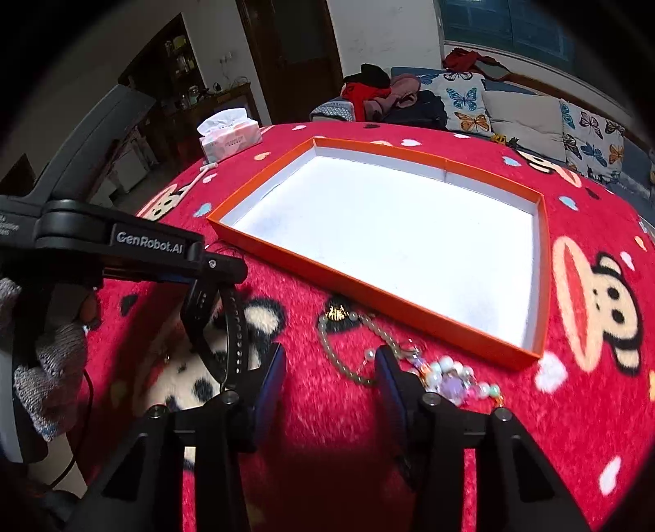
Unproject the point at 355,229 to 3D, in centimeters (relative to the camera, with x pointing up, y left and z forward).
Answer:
(4.8, -2.4, 22.3)

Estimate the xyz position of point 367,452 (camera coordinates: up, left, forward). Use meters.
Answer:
(-0.094, -0.021, 0.115)

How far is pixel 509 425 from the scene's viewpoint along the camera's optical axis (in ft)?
0.189

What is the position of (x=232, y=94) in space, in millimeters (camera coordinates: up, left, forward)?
(1782, 904, 1762)

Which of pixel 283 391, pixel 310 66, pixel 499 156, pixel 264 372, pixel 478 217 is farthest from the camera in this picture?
pixel 310 66

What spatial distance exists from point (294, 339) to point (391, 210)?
0.497 feet

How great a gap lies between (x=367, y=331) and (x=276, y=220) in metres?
0.153

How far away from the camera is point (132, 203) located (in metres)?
2.544

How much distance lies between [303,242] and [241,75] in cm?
270.6

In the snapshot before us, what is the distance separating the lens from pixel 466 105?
1.097 metres

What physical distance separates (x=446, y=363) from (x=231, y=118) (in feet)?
1.854

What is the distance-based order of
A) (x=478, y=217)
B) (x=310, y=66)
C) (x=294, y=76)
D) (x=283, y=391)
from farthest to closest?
1. (x=294, y=76)
2. (x=310, y=66)
3. (x=478, y=217)
4. (x=283, y=391)

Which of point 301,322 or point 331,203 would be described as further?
point 331,203

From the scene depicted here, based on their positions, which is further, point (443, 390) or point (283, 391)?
point (283, 391)

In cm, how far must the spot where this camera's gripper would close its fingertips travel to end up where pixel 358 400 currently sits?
3.8

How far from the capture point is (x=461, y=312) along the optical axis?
6.21 inches

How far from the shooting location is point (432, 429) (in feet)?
0.208

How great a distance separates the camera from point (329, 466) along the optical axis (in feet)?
0.368

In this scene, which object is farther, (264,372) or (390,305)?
(390,305)

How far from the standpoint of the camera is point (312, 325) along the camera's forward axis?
17.3cm

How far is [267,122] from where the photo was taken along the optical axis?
2205 mm

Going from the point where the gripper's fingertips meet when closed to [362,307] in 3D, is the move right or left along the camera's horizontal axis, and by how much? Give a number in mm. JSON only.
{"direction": "right", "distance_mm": 24}

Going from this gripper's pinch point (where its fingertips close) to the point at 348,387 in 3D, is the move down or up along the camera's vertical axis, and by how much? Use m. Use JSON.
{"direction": "down", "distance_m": 0.027}

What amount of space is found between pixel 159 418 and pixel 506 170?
41.7cm

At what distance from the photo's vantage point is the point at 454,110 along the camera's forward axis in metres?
1.120

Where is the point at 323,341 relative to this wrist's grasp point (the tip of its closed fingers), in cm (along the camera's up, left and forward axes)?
(-0.2, 0.4, 3.2)

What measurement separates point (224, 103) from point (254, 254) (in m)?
2.403
